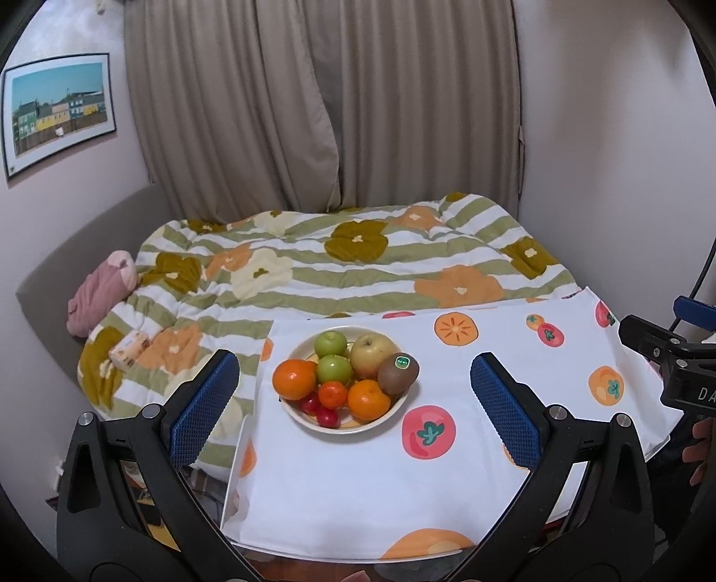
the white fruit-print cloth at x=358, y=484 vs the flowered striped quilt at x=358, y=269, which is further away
the flowered striped quilt
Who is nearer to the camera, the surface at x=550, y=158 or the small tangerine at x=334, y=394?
the small tangerine at x=334, y=394
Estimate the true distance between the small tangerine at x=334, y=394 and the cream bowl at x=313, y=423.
51 mm
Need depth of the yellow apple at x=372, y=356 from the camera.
370 mm
